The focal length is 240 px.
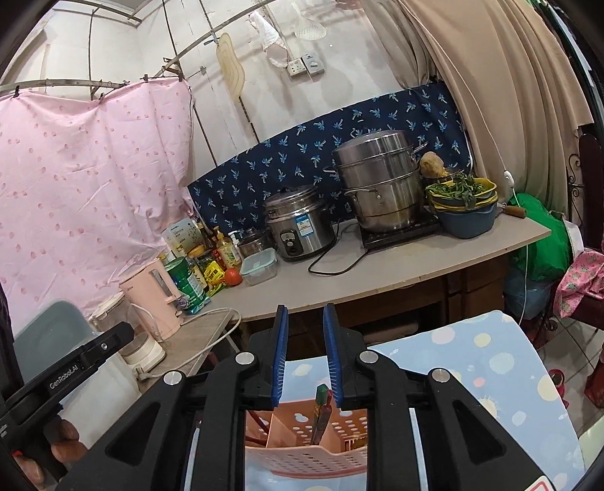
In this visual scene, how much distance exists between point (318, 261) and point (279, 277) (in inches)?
6.15

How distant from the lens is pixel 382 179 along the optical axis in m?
0.68

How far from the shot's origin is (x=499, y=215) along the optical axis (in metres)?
0.63

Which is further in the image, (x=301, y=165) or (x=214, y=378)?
(x=301, y=165)

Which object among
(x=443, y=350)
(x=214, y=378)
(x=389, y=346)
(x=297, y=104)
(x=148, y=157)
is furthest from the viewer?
(x=297, y=104)

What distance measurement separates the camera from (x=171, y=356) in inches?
21.64

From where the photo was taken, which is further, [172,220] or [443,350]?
[172,220]

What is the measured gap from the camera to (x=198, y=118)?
114.1cm

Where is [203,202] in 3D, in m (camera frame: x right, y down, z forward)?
(-0.550, -0.245, 1.230)

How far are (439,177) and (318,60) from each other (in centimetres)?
81.5

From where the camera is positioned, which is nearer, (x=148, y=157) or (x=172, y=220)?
(x=148, y=157)

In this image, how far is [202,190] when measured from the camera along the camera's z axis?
47.30 inches

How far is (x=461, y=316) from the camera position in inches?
28.18

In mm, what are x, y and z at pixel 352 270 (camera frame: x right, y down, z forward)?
(155, 75, 714)

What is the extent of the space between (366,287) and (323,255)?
1.032ft

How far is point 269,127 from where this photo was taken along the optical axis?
1.12m

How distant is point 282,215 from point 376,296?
0.44m

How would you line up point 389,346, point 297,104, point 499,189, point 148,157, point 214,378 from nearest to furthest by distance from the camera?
point 214,378 → point 389,346 → point 499,189 → point 148,157 → point 297,104

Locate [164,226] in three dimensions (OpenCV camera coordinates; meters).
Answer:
(-0.690, -0.102, 1.045)

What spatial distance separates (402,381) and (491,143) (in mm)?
1097

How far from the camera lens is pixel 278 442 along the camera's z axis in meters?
0.22

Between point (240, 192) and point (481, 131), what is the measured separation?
3.907ft

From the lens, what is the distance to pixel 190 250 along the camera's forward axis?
111.6cm
